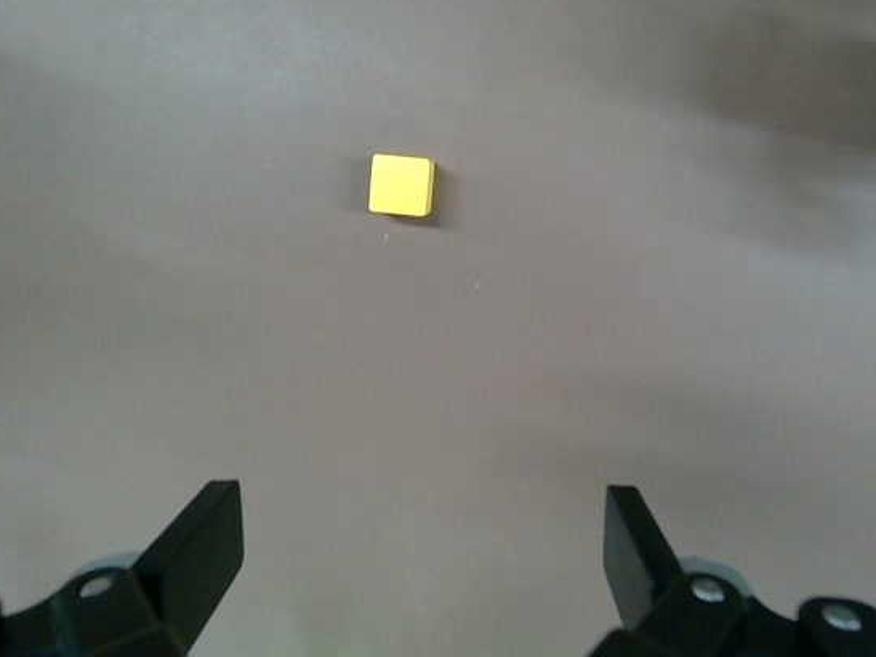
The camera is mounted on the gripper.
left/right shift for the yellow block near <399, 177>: 4.6 cm left
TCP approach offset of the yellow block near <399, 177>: 38.3 cm
